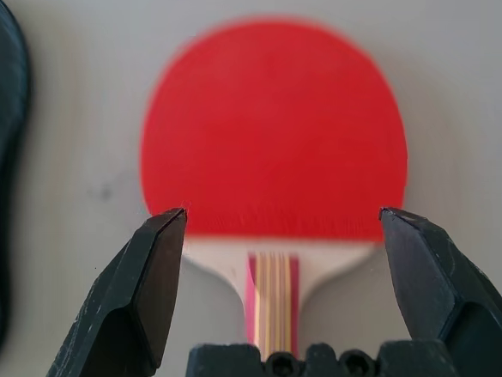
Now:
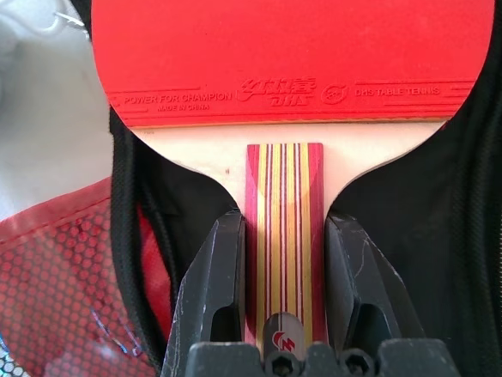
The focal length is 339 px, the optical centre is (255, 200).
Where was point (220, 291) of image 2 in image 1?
on the gripper
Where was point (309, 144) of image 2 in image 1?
moved
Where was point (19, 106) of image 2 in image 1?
out of view
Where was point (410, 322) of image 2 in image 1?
on the gripper
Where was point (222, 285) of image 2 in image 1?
on the gripper
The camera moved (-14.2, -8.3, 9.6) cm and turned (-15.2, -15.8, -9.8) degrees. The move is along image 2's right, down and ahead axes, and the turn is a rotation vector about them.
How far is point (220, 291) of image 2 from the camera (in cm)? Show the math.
In image 1: it moves with the camera, so can't triangulate
Depth ≈ 7.6 cm
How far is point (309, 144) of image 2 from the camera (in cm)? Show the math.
In image 1: it moved, so can't triangulate
Depth ≈ 10.8 cm
